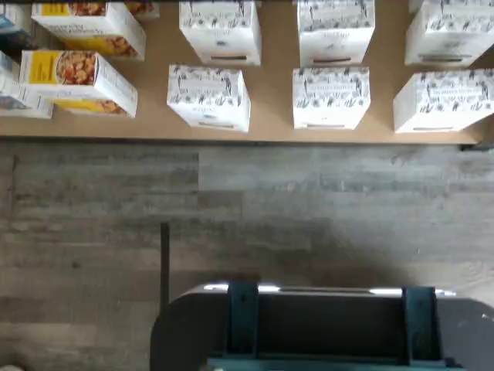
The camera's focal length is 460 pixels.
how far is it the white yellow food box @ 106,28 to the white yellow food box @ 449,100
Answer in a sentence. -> I'd say 589 millimetres.
